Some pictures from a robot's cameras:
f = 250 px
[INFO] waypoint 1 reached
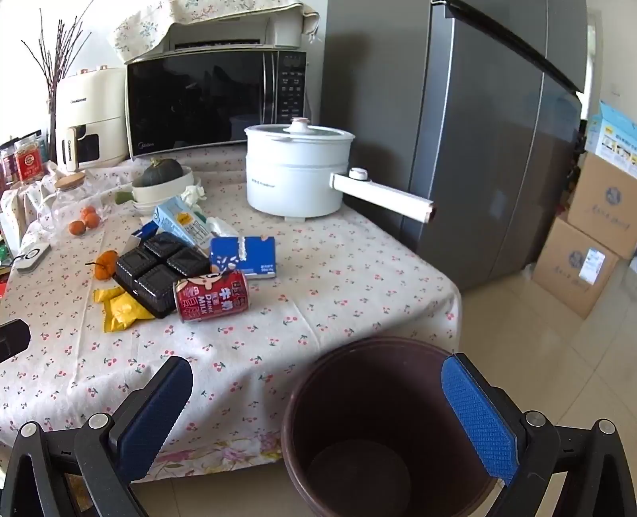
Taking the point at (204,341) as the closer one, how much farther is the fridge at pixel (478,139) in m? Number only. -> 0.270
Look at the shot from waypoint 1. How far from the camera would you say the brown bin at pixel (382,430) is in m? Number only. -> 0.470
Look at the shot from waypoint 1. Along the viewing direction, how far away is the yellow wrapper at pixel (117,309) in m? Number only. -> 0.319
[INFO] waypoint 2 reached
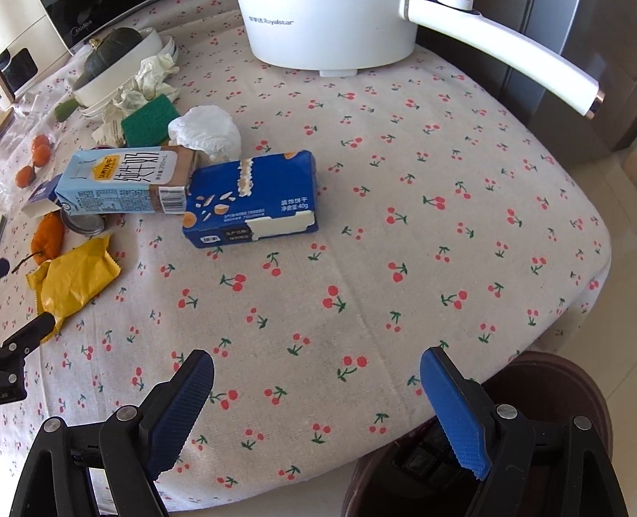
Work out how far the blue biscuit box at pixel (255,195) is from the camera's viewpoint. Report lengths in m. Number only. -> 0.180
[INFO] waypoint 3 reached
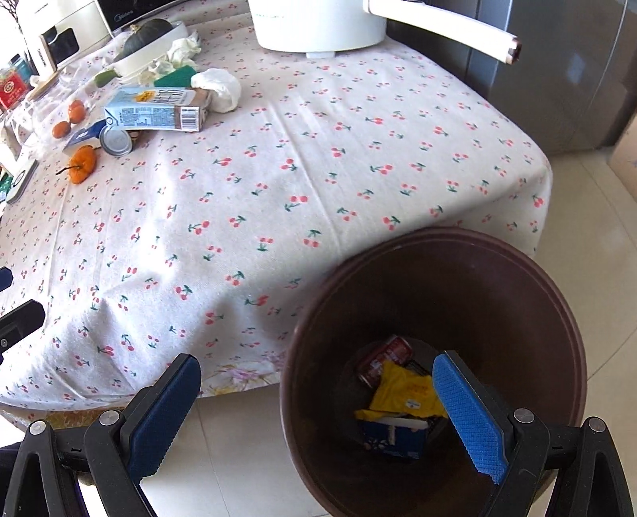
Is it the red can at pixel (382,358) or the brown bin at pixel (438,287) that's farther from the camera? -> red can
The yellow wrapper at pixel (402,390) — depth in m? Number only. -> 0.375
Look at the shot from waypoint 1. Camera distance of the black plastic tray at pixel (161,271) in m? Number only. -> 0.339
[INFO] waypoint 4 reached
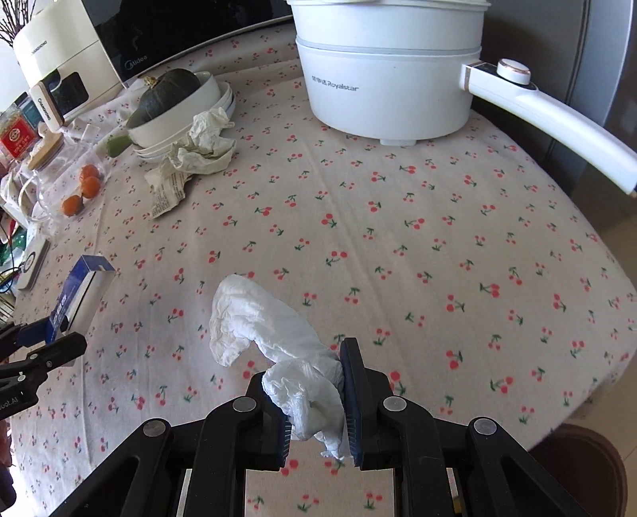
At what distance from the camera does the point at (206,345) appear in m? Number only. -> 0.209
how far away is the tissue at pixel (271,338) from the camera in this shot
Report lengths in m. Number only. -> 0.095
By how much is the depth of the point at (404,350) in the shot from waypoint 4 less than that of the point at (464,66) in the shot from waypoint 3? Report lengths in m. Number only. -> 0.207
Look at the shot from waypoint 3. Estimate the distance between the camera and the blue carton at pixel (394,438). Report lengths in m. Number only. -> 0.349
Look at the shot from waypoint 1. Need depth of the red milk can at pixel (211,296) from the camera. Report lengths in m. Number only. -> 0.307
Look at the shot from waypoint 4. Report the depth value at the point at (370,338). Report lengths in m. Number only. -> 0.190
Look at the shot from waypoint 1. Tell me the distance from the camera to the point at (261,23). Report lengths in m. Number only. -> 0.555
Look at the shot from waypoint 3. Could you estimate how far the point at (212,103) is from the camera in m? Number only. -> 0.275
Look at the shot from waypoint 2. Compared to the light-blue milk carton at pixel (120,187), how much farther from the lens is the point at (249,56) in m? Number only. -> 0.148
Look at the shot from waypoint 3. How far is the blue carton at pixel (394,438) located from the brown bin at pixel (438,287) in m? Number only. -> 0.232
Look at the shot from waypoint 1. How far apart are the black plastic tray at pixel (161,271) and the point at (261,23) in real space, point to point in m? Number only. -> 0.692
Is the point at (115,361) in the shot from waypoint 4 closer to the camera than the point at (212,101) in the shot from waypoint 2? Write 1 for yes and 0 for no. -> 1
